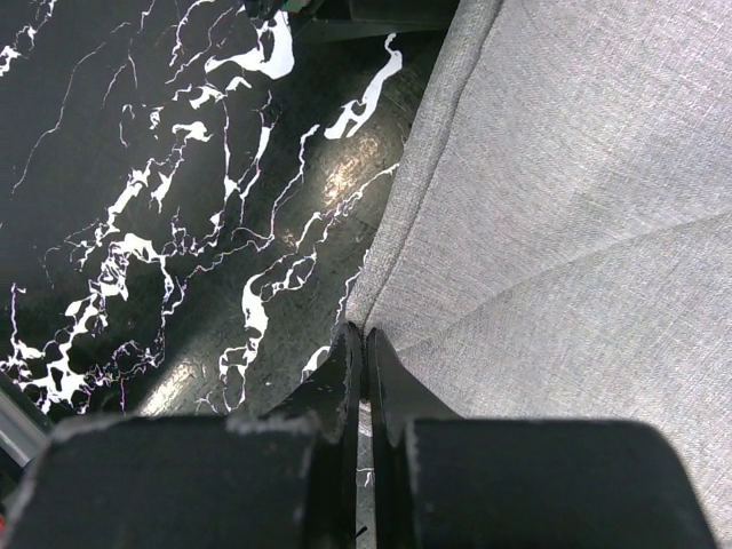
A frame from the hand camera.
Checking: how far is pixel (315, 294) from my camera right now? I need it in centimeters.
Close to 24 cm.
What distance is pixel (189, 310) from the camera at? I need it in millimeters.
264 mm or so.
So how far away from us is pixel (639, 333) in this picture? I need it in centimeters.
Maybe 19 cm.
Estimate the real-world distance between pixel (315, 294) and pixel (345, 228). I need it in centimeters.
approx 4 cm
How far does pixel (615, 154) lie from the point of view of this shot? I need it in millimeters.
168 mm or so.
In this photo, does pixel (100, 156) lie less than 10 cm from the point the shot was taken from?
no
